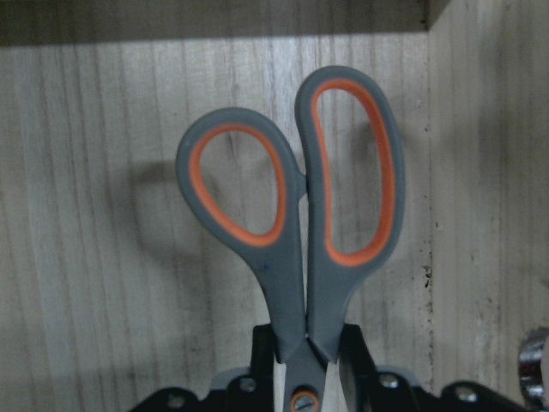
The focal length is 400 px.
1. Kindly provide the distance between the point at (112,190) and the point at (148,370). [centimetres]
Approximately 8.5 cm
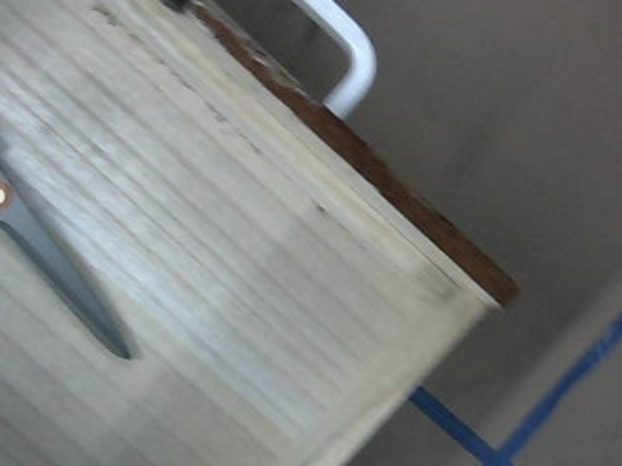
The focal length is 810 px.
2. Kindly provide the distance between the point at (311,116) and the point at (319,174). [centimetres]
Approximately 4.0 cm
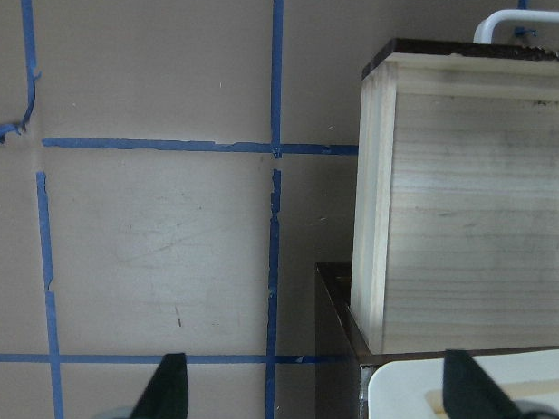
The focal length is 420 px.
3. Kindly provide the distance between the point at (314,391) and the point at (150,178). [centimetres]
Approximately 30.4 cm
